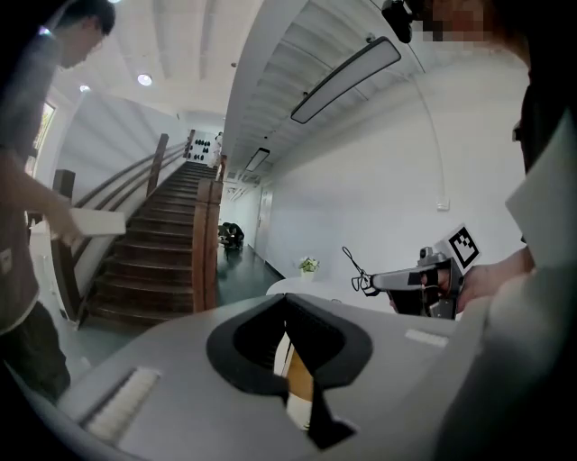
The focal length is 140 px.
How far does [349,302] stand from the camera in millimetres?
560

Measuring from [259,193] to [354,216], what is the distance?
139.21 inches

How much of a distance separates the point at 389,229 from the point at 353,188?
0.564 metres

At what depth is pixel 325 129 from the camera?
1723mm

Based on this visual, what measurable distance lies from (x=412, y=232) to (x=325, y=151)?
1.512 meters

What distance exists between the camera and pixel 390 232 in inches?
37.80

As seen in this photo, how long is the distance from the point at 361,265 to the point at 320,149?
167.4 centimetres

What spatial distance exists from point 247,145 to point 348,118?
2.011 m

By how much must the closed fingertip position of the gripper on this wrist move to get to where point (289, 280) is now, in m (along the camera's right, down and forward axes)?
(0.012, 0.243, 0.641)

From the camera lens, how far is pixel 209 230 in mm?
828

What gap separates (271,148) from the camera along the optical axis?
8.557ft

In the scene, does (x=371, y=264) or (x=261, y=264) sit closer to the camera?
(x=371, y=264)

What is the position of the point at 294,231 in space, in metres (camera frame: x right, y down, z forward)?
(0.135, 0.049, 2.269)

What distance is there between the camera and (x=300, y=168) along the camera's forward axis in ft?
7.377

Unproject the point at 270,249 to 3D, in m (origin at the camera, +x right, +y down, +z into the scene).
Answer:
(-0.347, 0.475, 3.040)

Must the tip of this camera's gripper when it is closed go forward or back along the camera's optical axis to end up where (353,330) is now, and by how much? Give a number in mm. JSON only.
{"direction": "back", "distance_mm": 63}

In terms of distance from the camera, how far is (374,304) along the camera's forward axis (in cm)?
53.8

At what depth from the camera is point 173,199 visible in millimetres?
2051

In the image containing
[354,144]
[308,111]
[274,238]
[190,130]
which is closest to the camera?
[308,111]

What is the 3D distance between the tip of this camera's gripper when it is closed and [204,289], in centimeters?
101.1

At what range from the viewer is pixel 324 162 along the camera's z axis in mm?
1740

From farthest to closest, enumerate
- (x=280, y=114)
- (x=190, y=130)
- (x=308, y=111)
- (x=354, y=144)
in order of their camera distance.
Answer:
(x=190, y=130)
(x=280, y=114)
(x=354, y=144)
(x=308, y=111)

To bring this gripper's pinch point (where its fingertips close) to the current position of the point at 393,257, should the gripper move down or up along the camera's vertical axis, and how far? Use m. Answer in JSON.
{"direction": "down", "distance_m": 0.181}

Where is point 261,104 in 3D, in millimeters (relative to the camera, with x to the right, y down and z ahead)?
(-337, -1663, 1431)

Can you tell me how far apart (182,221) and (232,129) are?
5.299 ft

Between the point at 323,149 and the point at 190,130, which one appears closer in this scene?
the point at 323,149

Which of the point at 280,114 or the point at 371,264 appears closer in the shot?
the point at 371,264
